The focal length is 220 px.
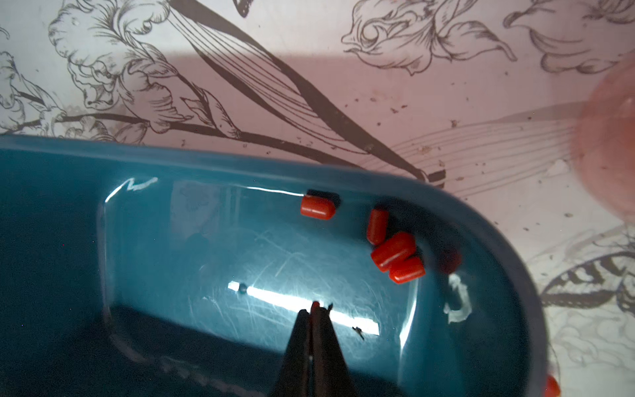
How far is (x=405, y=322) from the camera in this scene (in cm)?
13.0

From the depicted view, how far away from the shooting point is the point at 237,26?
0.435 ft

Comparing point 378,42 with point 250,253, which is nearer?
point 378,42

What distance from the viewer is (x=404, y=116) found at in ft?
0.40

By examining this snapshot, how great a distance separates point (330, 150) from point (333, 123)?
0.57 inches

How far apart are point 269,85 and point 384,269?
118mm

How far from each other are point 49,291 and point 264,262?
13.7 cm

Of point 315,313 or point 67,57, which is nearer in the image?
point 315,313

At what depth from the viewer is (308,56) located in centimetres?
12.7

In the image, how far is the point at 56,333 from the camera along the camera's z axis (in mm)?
147

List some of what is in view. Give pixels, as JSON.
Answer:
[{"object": "held sleeve", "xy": [316, 310]}]

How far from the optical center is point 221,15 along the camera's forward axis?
0.13 meters

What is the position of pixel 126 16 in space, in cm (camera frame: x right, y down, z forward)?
(-12.1, -10.9, 14.6)

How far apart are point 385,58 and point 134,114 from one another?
0.543 ft

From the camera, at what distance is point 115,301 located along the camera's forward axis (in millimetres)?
170

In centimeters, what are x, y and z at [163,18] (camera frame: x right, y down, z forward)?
(-9.4, -10.4, 14.1)

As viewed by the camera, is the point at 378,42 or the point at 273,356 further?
the point at 273,356

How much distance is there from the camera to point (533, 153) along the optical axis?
0.365ft
